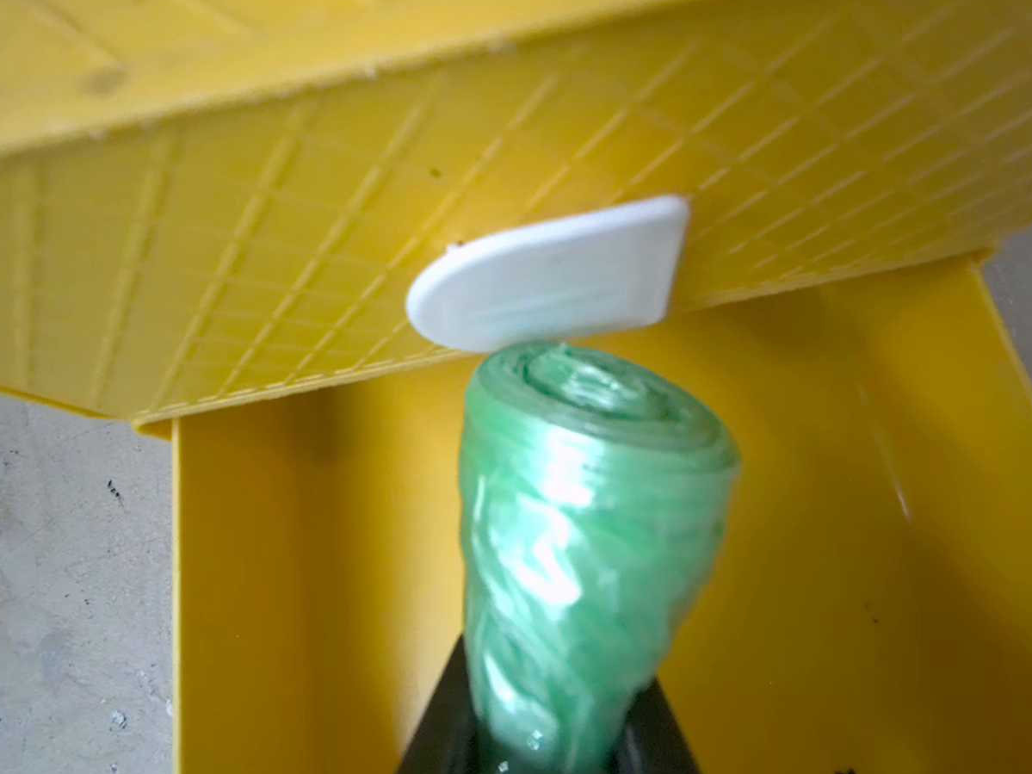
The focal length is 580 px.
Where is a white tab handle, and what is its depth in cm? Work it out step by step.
Location: (548, 274)
Endpoints: (407, 312), (680, 256)
Span in pixels = √((680 - 407)² + (312 - 256)²) = 279 px
Physical span ≈ 3.5 cm
Depth = focal length × physical span / span in pixels = 580 × 3.5 / 279 = 7.3 cm
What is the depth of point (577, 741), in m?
0.067
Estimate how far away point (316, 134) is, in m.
0.054
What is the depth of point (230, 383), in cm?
10.9
